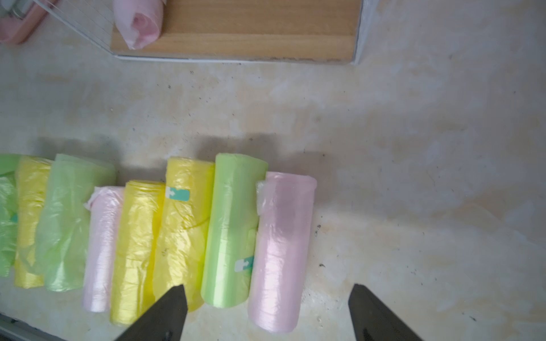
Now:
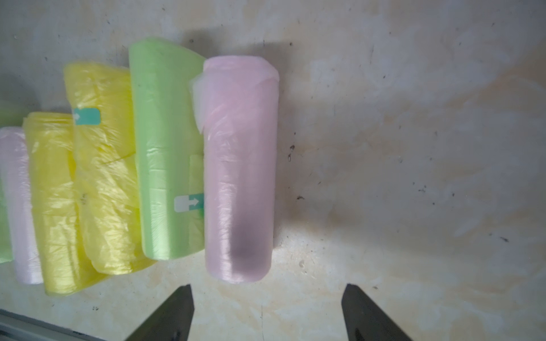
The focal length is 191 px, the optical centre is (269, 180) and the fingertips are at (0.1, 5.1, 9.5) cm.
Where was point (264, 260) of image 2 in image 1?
[294, 317]
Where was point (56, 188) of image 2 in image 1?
[140, 239]
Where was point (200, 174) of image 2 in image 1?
[253, 243]
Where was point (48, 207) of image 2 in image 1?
[131, 253]
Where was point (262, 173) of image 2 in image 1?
[301, 252]
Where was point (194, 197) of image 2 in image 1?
[247, 259]
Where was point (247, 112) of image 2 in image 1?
[294, 210]
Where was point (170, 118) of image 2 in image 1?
[241, 207]
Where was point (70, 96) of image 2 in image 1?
[170, 179]
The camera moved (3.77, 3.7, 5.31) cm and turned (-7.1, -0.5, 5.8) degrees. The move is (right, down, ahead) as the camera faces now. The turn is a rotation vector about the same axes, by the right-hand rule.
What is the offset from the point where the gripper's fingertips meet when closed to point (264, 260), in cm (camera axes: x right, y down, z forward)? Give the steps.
Match in image 1: (294, 317)
Lens distortion: small
Without the rotation = (294, 317) rotated by (7.1, 0.5, -5.8) degrees = (305, 281)
Parallax in x = 305 - 264 = 41 px
Pixels from centre = 305 - 269 = 36 px
Depth = (focal length * move right - pixels from centre * move ahead) / parallax = (191 * 3.77 - 36 * 5.31) / 41 = (720.07 - 191.16) / 41 = 528.91 / 41 = 12.9 cm
Right of the camera ~ -0.3 cm
Down from the camera ~ 5.0 cm
From the fingertips = (right, down, depth) - fingertips = (-0.3, 5.0, 12.9) - (0.1, 5.1, 9.5) = (-0.4, -0.1, 3.4) cm
Between the fingers? no
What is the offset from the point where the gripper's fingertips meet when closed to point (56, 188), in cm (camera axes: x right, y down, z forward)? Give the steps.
Match in image 1: (140, 239)
Lens distortion: small
Without the rotation = (140, 239) rotated by (7.1, 0.5, -5.8) degrees = (152, 226)
Parallax in x = 152 - 56 = 96 px
Pixels from centre = 152 - 269 = -117 px
Depth = (focal length * move right - pixels from centre * move ahead) / parallax = (191 * 3.77 - (-117) * 5.31) / 96 = (720.07 - (-621.27)) / 96 = 1341.34 / 96 = 14.0 cm
Right of the camera = (x - centre x) * depth / focal length = (56 - 269) * 14.0 / 191 = -15.6 cm
Down from the camera = (y - centre y) * depth / focal length = (188 - 180) * 14.0 / 191 = 0.6 cm
From the fingertips = (right, down, depth) - fingertips = (-15.6, 0.6, 14.0) - (0.1, 5.1, 9.5) = (-15.7, -4.5, 4.5) cm
Between the fingers? no
